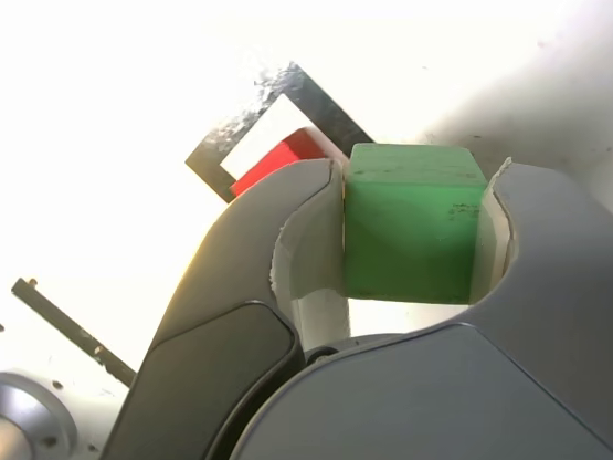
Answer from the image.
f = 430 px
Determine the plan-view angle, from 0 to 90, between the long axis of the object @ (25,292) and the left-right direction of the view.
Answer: 41 deg
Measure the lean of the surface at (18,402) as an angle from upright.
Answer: 59 deg
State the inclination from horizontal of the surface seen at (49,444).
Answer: 29 deg
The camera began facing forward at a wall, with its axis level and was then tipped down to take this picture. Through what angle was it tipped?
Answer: 63 deg
